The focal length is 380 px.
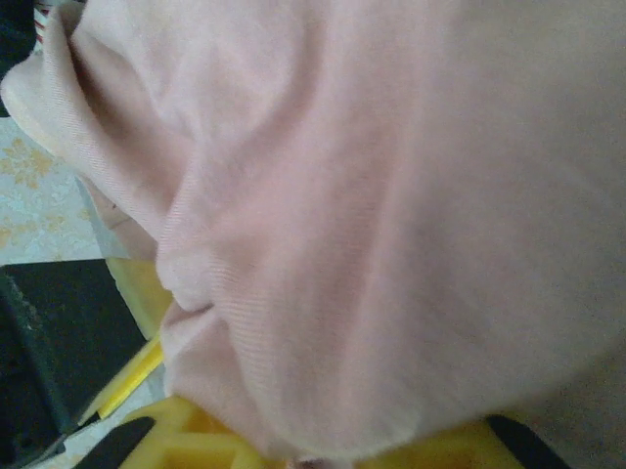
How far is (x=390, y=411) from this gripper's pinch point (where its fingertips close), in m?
0.038

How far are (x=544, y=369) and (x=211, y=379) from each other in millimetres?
59

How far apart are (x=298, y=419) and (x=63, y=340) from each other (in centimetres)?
10.5

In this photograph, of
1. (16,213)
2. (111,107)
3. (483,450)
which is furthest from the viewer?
(16,213)

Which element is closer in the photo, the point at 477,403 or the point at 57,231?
the point at 477,403

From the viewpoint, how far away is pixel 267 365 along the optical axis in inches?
2.58

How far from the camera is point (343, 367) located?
0.063 meters

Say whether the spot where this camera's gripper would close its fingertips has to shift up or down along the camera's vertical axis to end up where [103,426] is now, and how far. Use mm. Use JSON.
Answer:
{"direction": "down", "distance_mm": 200}

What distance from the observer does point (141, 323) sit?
144 mm

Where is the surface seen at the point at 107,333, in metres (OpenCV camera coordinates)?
(-0.075, 0.037, 0.136)

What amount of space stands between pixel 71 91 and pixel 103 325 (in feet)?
0.273

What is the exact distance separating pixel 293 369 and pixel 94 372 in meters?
0.100

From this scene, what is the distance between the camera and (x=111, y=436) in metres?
0.059

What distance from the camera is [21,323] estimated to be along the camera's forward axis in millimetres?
123

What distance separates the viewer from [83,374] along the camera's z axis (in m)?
0.127

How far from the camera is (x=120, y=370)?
136 millimetres

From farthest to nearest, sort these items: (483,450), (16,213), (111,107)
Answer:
(16,213), (111,107), (483,450)

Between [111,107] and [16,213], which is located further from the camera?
[16,213]

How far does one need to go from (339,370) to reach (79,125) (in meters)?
0.124

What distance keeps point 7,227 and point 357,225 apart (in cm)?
50.2

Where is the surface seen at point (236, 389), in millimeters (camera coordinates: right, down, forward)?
(-15, 30, 72)

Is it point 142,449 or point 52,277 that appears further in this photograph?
point 52,277

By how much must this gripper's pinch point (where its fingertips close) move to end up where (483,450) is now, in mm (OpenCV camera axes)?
(24, -3, -38)

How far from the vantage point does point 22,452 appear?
11.7cm

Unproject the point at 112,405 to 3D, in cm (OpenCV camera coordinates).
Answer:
(-9.2, 7.9, 17.1)

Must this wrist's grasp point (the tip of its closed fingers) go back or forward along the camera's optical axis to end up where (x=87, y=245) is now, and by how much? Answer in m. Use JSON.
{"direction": "forward", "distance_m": 0.375}

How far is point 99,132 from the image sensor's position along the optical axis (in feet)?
0.425
